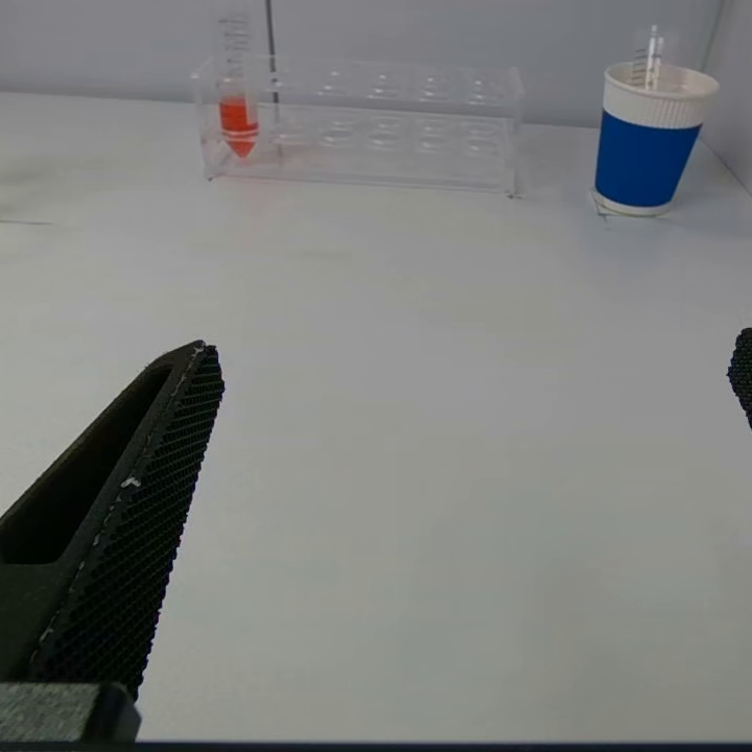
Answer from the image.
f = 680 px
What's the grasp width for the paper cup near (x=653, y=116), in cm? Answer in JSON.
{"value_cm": 6}
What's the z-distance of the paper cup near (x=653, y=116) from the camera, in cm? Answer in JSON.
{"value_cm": 45}
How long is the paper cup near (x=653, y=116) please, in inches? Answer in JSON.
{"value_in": 4}
